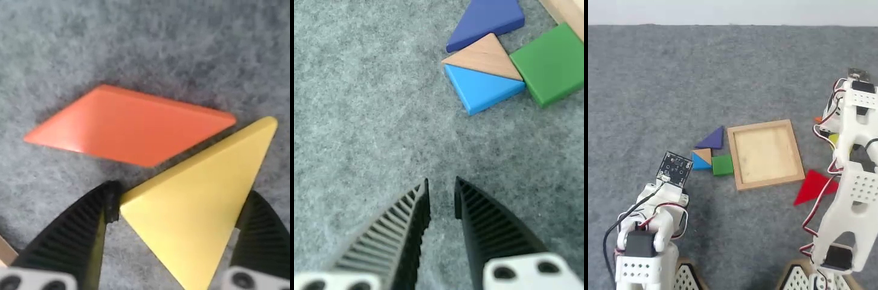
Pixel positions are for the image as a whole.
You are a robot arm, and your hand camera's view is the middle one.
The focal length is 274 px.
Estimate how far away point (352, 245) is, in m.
0.09
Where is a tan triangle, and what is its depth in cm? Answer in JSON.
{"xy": [484, 55], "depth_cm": 15.4}
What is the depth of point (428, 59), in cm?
17.0
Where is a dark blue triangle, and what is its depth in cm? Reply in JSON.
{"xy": [487, 18], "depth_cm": 16.1}
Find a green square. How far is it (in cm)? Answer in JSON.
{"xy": [557, 63], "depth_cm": 14.5}
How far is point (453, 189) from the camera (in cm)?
14.8
